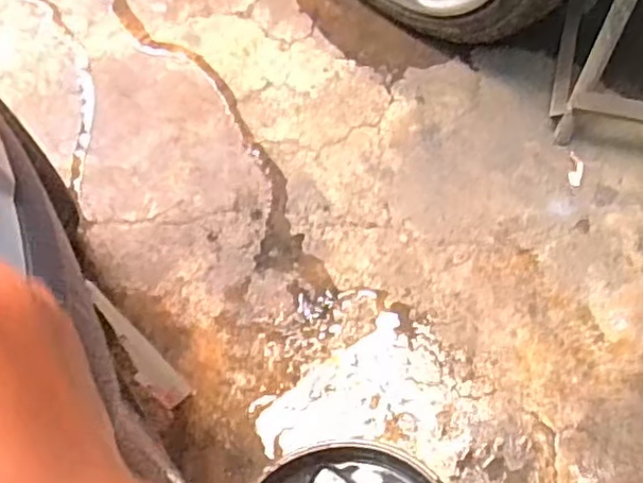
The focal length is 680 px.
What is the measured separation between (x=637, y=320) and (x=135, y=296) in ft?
2.29

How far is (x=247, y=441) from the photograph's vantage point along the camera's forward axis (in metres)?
0.88

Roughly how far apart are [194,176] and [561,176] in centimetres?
56.4

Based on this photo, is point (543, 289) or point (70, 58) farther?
point (70, 58)

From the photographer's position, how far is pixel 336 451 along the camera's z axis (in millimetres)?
609

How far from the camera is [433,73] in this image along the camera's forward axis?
1.14 metres

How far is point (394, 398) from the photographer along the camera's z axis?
2.865 ft

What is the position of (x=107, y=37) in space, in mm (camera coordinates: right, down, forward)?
(-362, -348, 1257)

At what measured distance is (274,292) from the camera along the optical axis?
0.97 meters

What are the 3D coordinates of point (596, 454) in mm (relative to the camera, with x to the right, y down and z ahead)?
(346, 269, 797)

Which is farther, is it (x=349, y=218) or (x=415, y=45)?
(x=415, y=45)

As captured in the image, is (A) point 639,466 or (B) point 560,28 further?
(B) point 560,28

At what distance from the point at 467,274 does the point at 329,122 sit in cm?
34.3

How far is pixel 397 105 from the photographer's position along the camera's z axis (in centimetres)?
111.1

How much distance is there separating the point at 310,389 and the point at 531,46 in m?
0.68

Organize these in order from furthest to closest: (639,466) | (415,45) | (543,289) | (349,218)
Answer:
(415,45) > (349,218) > (543,289) > (639,466)

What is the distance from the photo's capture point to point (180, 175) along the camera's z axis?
108.7 cm

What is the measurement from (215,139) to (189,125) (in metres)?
0.05

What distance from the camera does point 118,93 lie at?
1190 millimetres

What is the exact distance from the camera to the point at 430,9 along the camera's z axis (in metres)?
1.08

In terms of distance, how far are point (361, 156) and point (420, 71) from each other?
199 millimetres

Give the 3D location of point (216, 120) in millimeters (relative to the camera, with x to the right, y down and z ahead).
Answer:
(-163, -192, 1138)

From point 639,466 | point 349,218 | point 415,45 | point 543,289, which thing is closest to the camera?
point 639,466
